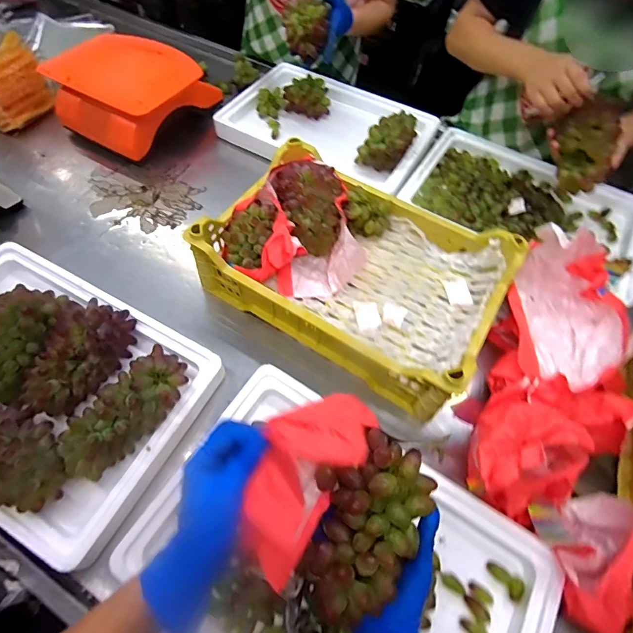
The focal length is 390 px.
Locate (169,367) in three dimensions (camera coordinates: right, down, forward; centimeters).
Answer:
(-19.7, 6.7, 52.4)

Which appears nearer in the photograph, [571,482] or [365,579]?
[365,579]

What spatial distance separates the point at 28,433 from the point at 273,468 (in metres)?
0.354

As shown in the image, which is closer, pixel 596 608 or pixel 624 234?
pixel 596 608

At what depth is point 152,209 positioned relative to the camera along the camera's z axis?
780mm

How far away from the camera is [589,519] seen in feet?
1.612

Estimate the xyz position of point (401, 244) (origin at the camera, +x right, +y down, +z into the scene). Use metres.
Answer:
(0.154, -0.131, 0.707)

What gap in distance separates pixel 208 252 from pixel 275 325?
159 millimetres

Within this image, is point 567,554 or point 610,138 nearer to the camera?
point 567,554

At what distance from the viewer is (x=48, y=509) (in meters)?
0.473

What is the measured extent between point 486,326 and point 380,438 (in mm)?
293

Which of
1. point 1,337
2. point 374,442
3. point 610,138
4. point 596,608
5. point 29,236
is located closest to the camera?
point 374,442

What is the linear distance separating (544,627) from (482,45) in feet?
2.941

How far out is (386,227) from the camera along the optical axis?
0.716 m

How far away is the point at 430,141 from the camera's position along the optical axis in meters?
0.879

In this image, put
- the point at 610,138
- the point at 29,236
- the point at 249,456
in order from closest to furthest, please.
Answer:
the point at 249,456, the point at 610,138, the point at 29,236

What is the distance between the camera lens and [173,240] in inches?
29.19

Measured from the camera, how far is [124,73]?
0.781 meters

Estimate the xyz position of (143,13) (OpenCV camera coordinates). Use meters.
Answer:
(-0.515, -0.900, 1.129)

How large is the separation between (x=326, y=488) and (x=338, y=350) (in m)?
0.255

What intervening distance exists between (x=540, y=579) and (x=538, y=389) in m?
0.220

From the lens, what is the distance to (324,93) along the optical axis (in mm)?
905

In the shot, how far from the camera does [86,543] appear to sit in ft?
1.498
